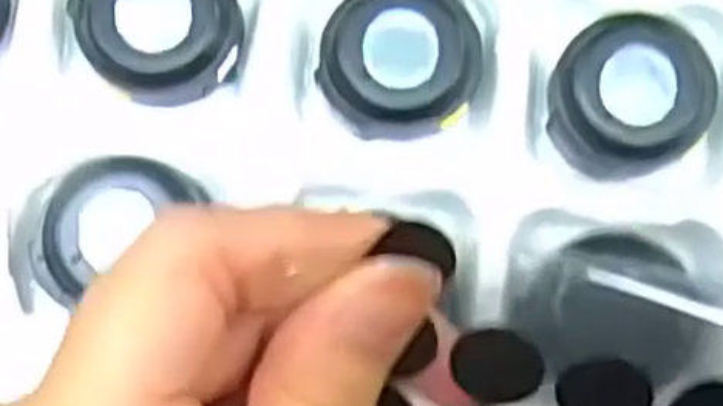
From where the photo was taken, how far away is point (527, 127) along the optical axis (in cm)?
20.3

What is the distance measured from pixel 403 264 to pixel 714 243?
0.072m

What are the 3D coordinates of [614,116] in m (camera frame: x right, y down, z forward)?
(0.045, -0.015, 0.195)

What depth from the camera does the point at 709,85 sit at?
19.9cm

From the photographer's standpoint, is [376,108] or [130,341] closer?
[130,341]

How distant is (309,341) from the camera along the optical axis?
0.149 metres

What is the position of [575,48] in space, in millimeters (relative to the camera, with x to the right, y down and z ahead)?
(39, -28, 200)

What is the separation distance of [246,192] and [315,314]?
57 millimetres

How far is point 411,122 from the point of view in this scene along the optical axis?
0.201 m

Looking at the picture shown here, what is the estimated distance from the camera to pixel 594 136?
0.196 metres

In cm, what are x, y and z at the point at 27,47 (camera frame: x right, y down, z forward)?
(-6.2, -2.9, 20.5)

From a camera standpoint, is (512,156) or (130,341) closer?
(130,341)

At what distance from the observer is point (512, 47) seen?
0.661 feet

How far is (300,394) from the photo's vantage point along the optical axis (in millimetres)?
148

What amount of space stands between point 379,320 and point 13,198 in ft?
0.276

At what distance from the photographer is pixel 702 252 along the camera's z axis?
19.4cm

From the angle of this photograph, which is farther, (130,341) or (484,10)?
(484,10)

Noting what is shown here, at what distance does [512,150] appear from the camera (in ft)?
0.658

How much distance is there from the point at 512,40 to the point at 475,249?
39 millimetres

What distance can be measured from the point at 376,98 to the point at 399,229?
52 mm

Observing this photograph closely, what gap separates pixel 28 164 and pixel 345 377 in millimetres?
85
